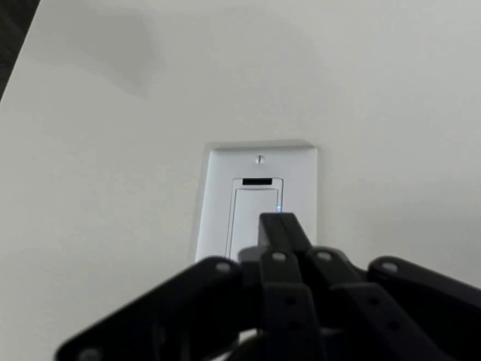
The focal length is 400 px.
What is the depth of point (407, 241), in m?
0.234
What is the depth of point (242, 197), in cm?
26.9
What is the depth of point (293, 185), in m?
0.264
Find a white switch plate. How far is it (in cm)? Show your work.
Position in the image: (281, 164)
Opposite edges: (202, 204), (316, 202)
Size in pixels = sqrt((316 - 202)^2 + (204 - 202)^2) = 114 px
Physical size ≈ 7.6 cm
Depth = focal length * physical size / size in pixels = 400 * 7.6 / 114 = 26.7 cm
